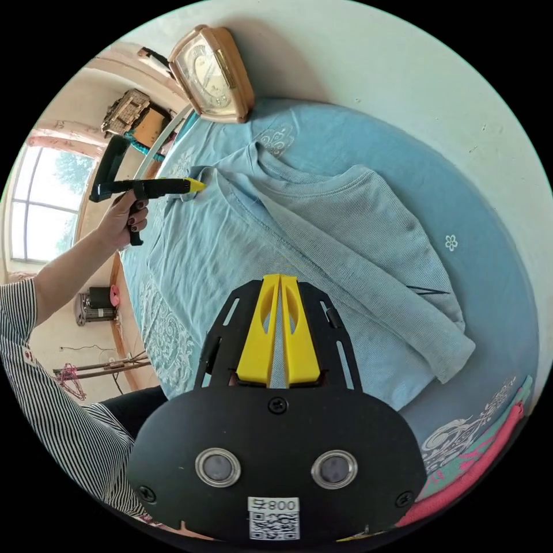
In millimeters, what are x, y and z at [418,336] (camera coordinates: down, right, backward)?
(96, 245, -208)

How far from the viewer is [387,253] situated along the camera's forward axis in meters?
0.256

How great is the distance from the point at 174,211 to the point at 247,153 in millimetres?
380

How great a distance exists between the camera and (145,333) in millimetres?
683

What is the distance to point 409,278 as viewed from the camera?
236 mm

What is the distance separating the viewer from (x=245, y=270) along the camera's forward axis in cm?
37.4

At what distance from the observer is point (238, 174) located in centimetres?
41.1

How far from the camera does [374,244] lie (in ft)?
0.877

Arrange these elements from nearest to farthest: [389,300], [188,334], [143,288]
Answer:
1. [389,300]
2. [188,334]
3. [143,288]

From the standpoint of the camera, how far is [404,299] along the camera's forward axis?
0.236m

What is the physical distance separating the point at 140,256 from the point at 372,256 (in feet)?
3.541

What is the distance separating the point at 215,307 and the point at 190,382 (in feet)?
1.327

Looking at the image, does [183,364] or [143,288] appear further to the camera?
[143,288]

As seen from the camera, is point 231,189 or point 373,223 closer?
point 373,223

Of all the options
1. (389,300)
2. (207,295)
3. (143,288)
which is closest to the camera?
(389,300)

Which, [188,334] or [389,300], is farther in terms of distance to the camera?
[188,334]

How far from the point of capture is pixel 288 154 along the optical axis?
0.361 m

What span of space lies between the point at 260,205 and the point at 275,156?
167mm

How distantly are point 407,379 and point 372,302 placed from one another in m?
0.176

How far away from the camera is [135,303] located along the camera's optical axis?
746mm

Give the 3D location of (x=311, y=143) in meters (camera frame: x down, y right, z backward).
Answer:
(-0.370, 0.086, -0.333)

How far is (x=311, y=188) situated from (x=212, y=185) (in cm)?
35.1

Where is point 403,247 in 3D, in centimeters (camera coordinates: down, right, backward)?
(-6.1, 22.9, -24.0)
